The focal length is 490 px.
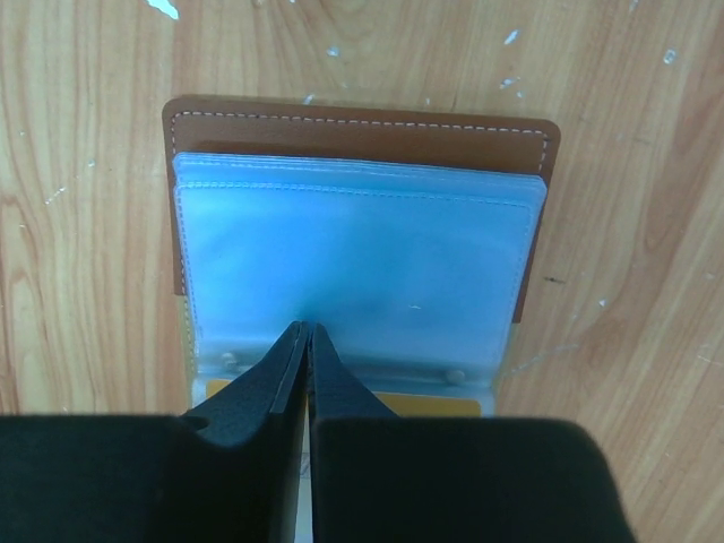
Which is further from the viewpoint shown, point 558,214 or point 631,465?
point 631,465

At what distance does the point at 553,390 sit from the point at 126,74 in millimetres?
162

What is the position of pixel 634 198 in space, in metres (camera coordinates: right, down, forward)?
(0.076, -0.021, 0.142)

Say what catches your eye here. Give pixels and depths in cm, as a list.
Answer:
- card holder [360,134]: 13.3 cm
- yellow-gold credit card [428,404]: 14.8 cm

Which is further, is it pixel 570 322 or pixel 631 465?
pixel 631 465

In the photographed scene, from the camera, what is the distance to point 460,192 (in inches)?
4.93

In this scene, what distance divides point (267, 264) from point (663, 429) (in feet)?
0.475

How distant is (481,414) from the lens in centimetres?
14.9

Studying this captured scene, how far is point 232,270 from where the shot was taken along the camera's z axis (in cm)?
13.5

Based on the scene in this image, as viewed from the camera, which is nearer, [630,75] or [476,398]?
[630,75]

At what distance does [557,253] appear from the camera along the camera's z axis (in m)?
0.148

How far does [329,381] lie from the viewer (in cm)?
9.5

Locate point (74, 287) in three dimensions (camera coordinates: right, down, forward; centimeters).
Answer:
(-9.3, 0.5, 14.9)

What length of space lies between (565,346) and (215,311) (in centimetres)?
11.0

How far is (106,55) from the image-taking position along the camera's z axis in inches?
4.90

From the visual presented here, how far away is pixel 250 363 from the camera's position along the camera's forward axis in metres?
0.149

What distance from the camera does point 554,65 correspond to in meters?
0.128

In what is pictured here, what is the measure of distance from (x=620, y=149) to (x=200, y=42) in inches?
4.57
